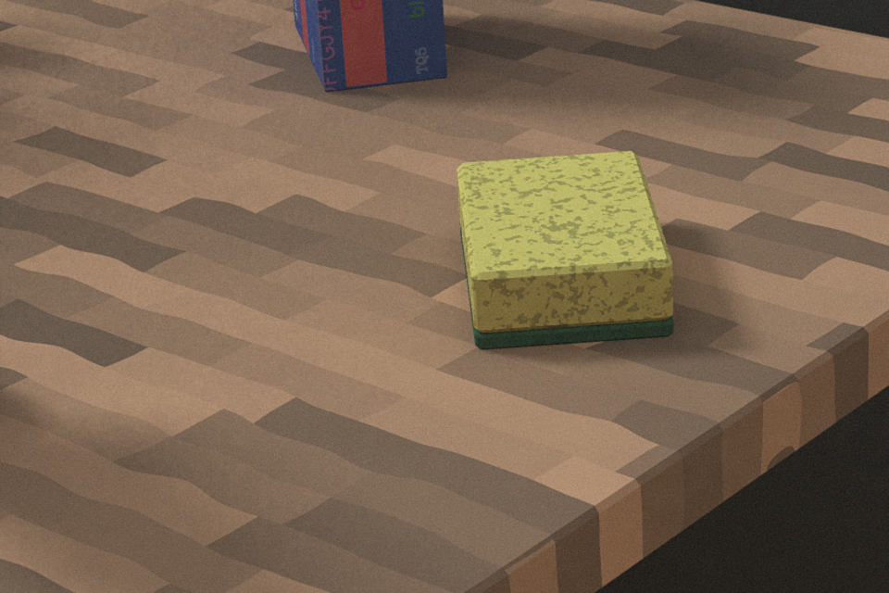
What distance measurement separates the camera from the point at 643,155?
1.029 metres

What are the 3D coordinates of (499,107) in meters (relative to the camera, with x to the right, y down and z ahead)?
(0.024, -0.082, 1.089)

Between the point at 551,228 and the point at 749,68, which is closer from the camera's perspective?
the point at 551,228

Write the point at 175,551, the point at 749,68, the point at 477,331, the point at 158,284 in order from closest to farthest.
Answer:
the point at 175,551 → the point at 477,331 → the point at 158,284 → the point at 749,68

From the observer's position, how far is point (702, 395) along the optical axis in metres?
0.832

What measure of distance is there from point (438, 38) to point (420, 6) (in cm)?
1.7

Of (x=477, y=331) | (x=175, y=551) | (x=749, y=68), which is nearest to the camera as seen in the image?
(x=175, y=551)

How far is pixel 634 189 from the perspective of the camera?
0.920m

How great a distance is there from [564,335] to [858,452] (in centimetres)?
65.7

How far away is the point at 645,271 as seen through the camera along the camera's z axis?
0.861 m

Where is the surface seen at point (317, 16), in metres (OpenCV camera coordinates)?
(-0.056, -0.123, 1.109)

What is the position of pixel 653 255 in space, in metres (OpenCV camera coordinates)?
(0.072, -0.014, 0.866)

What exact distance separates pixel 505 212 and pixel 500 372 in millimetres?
77

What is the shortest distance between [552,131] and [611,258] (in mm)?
202

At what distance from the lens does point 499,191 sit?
92.6cm

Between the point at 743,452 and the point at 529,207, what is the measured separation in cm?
13.7

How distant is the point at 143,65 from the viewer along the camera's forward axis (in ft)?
3.825

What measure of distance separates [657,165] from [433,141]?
99 millimetres

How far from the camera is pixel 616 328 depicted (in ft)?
2.854

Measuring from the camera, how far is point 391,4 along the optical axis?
3.632 feet

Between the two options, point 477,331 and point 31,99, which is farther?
point 31,99

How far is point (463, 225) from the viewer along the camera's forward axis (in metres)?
0.915
